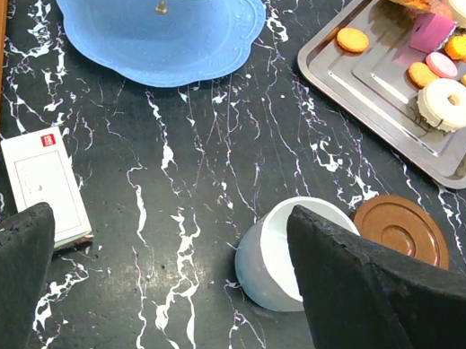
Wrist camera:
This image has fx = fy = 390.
Reading the picture upward from its lower edge, which comes last, the pink block at <433, 29> or the white donut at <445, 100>?
Options: the white donut | the pink block

the pink block

Would the horizontal pixel coordinate of the centre be larger than that of the pink block at <433, 29>?
Options: no | yes

no

Where, left or right, would the white donut be in a left-right mirrored copy of the picture?
Options: left | right

left

